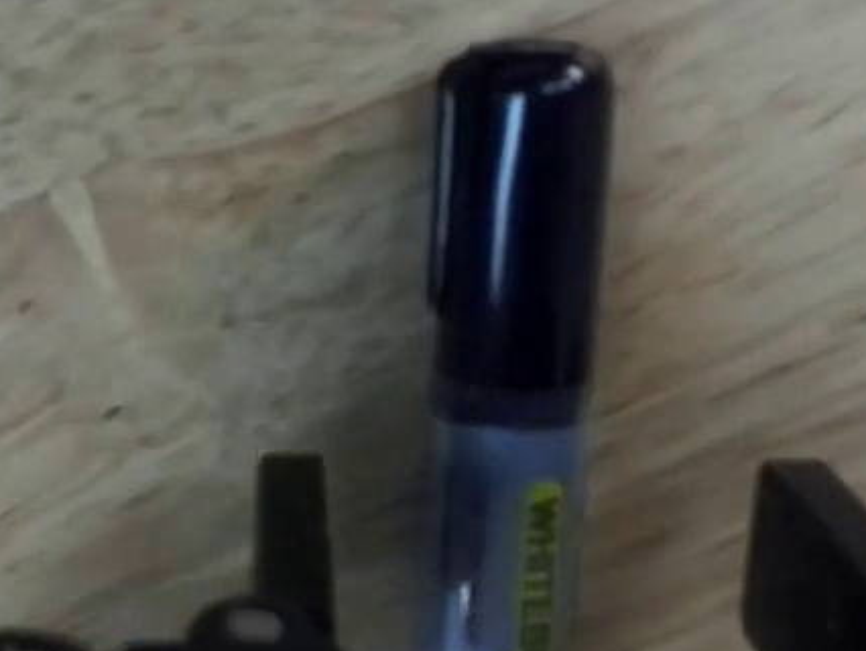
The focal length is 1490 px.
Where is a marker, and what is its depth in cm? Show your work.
Location: (523, 90)
Edges: (437, 434), (583, 442)
Span in the image = sqrt((583 - 437)**2 + (442 - 434)**2) = 146 px
Physical span ~ 1.6 cm
Distance = focal length * physical span / span in the image = 1490 * 1.6 / 146 = 16.3 cm
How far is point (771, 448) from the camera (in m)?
0.180
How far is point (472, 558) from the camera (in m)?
0.164
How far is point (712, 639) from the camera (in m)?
0.187
